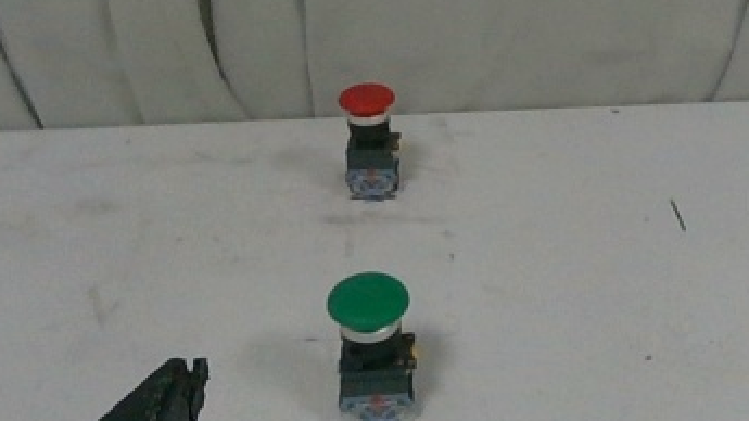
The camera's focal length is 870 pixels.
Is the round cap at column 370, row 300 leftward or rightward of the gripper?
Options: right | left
left

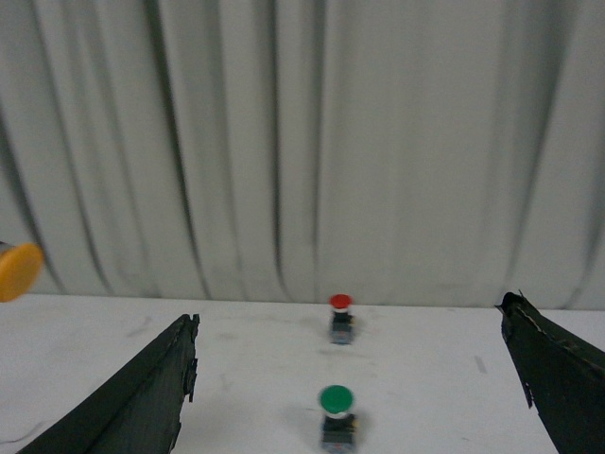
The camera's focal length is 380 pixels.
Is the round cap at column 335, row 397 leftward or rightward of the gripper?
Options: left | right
right

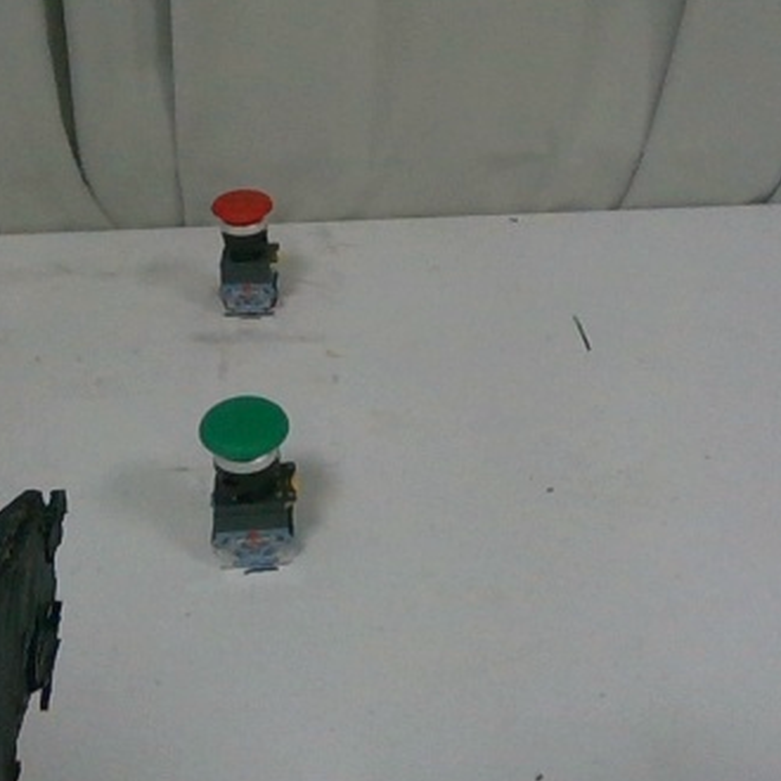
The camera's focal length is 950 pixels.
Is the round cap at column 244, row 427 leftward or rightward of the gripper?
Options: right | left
left

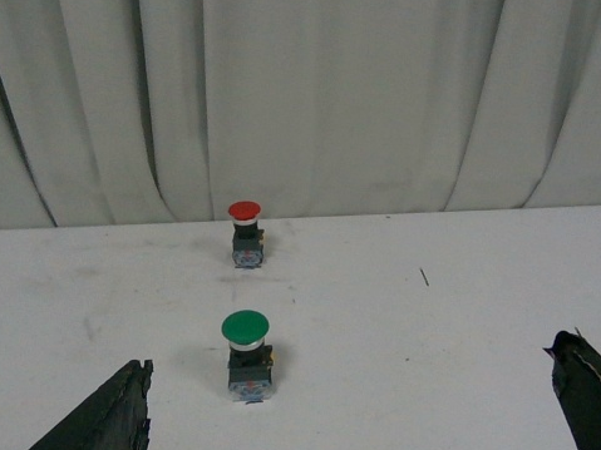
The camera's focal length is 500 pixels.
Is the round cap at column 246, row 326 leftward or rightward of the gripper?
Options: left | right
left

